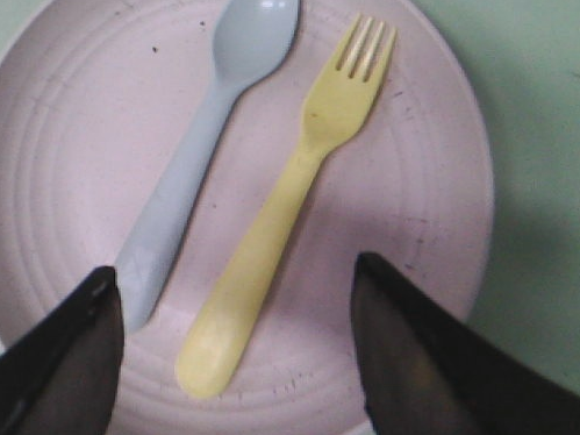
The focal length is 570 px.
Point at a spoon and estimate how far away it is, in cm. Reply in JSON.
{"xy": [200, 148], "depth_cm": 22.6}
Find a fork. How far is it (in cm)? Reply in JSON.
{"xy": [280, 230], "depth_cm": 21.8}
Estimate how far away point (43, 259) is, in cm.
22.6
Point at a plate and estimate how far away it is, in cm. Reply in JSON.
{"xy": [49, 172], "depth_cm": 23.5}
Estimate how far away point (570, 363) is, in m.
0.21
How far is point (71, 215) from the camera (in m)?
0.23
